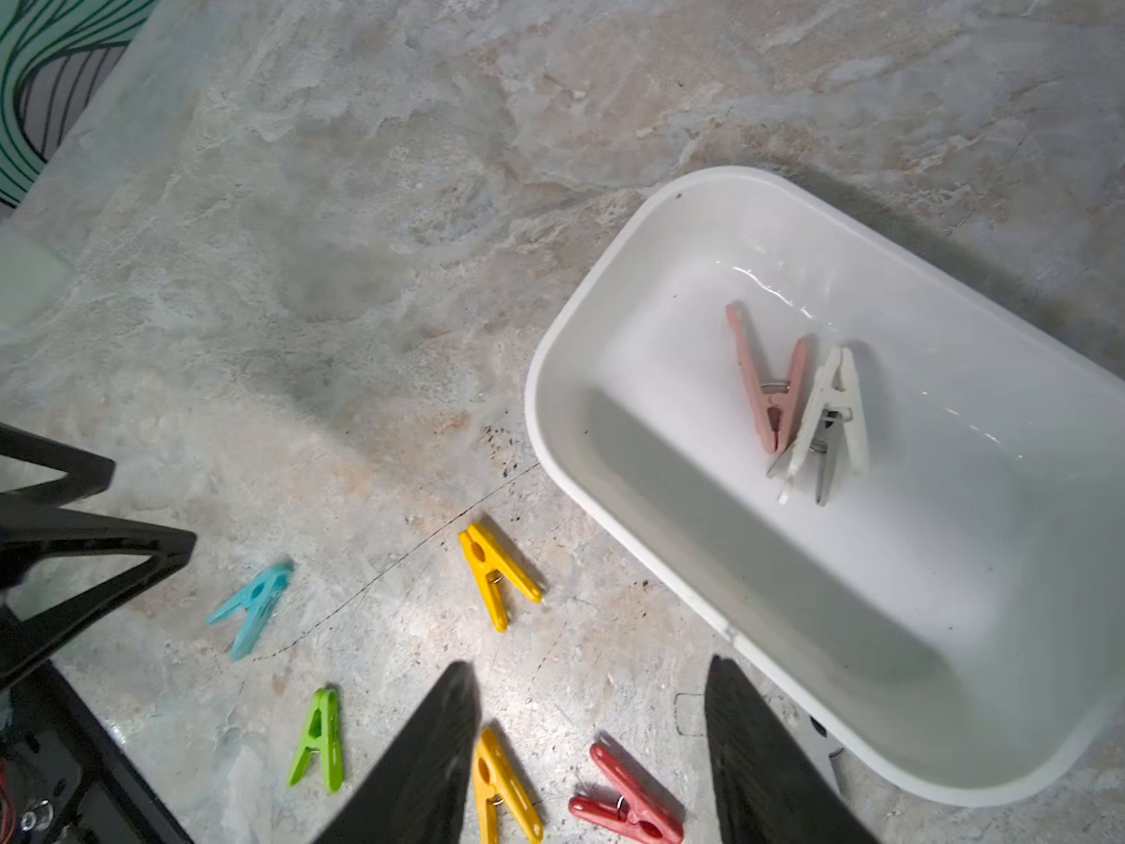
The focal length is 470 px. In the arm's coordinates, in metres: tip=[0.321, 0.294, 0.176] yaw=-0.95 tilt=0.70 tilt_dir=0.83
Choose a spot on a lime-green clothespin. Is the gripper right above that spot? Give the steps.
Lime-green clothespin: pixel (323, 722)
Where the gripper would land: (634, 588)
Error right in the picture ≈ -0.176 m
Error up in the picture ≈ -0.072 m
Picture right, in the arm's axes = (cos(yaw), sin(yaw)) = (cos(-0.95), sin(-0.95)) = (0.582, -0.813)
Picture up, in the arm's axes = (-sin(yaw), cos(yaw)) = (0.813, 0.582)
Move = error right · picture right + error up · picture up = -0.176 · (0.582, -0.813) + (-0.072) · (0.813, 0.582) = (-0.161, 0.101) m
Target = tip + move = (0.321, 0.294) + (-0.161, 0.101) = (0.160, 0.395) m
Length of the move = √((-0.161)² + 0.101²) = 0.190 m
Lined up (within 0.02 m)? 0.190 ≥ 0.02, so no
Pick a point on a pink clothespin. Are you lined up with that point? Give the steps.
Pink clothespin: pixel (636, 816)
Where the gripper would land: (634, 588)
Error right in the picture ≈ -0.001 m
Error up in the picture ≈ -0.099 m
Picture right, in the arm's axes = (cos(yaw), sin(yaw)) = (cos(-0.95), sin(-0.95)) = (0.582, -0.813)
Picture up, in the arm's axes = (-sin(yaw), cos(yaw)) = (0.813, 0.582)
Move = error right · picture right + error up · picture up = -0.001 · (0.582, -0.813) + (-0.099) · (0.813, 0.582) = (-0.081, -0.057) m
Target = tip + move = (0.321, 0.294) + (-0.081, -0.057) = (0.240, 0.237) m
Length of the move = √((-0.081)² + (-0.057)²) = 0.099 m
Lined up (within 0.02 m)? 0.099 ≥ 0.02, so no
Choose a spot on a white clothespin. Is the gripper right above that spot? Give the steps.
White clothespin: pixel (833, 397)
Where the gripper would land: (634, 588)
Error right in the picture ≈ 0.104 m
Error up in the picture ≈ 0.093 m
Picture right, in the arm's axes = (cos(yaw), sin(yaw)) = (cos(-0.95), sin(-0.95)) = (0.582, -0.813)
Picture up, in the arm's axes = (-sin(yaw), cos(yaw)) = (0.813, 0.582)
Move = error right · picture right + error up · picture up = 0.104 · (0.582, -0.813) + 0.093 · (0.813, 0.582) = (0.136, -0.030) m
Target = tip + move = (0.321, 0.294) + (0.136, -0.030) = (0.457, 0.264) m
Length of the move = √(0.136² + (-0.030)²) = 0.139 m
Lined up (within 0.02 m)? 0.139 ≥ 0.02, so no
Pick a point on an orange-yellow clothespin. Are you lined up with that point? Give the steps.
Orange-yellow clothespin: pixel (491, 564)
Where the gripper would land: (634, 588)
Error right in the picture ≈ -0.078 m
Error up in the picture ≈ 0.010 m
Picture right, in the arm's axes = (cos(yaw), sin(yaw)) = (cos(-0.95), sin(-0.95)) = (0.582, -0.813)
Picture up, in the arm's axes = (-sin(yaw), cos(yaw)) = (0.813, 0.582)
Move = error right · picture right + error up · picture up = -0.078 · (0.582, -0.813) + 0.010 · (0.813, 0.582) = (-0.037, 0.069) m
Target = tip + move = (0.321, 0.294) + (-0.037, 0.069) = (0.284, 0.363) m
Length of the move = √((-0.037)² + 0.069²) = 0.078 m
Lined up (within 0.02 m)? 0.078 ≥ 0.02, so no
